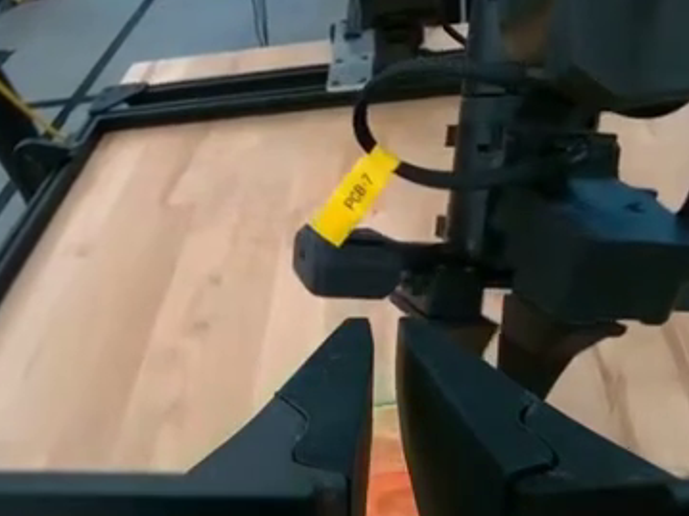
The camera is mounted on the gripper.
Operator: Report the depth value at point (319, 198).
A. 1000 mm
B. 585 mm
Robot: B
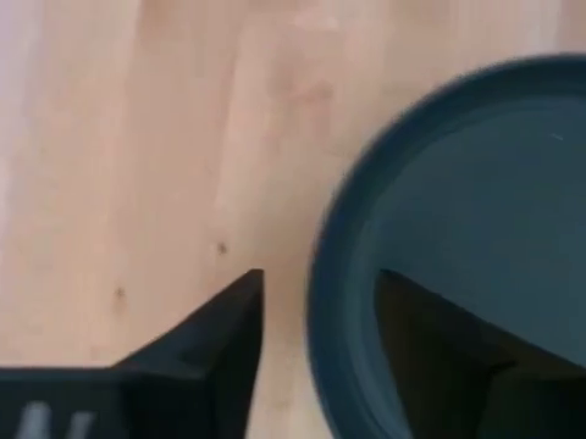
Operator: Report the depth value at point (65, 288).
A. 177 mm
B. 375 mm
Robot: A
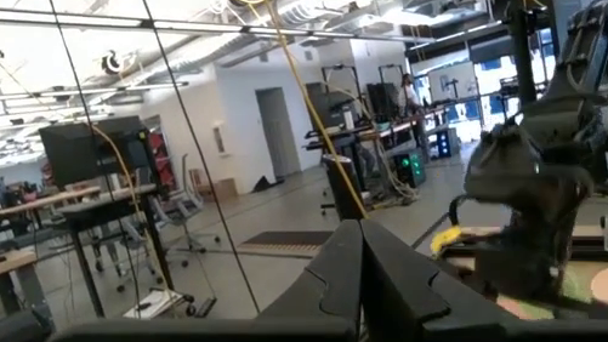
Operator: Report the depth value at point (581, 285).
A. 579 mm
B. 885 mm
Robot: A
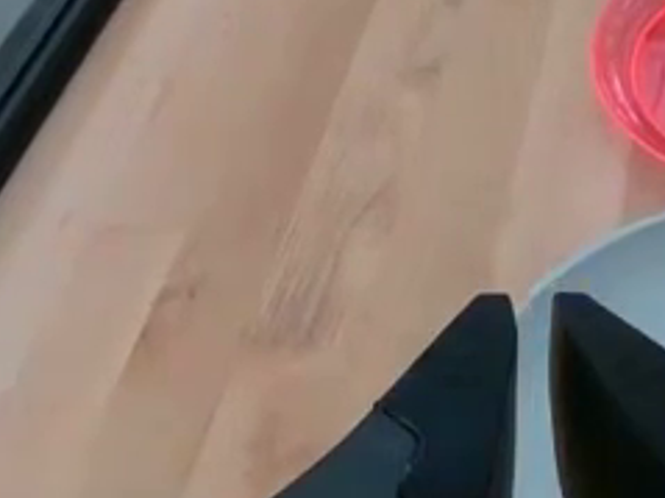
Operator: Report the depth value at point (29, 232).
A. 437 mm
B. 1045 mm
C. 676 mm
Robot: A
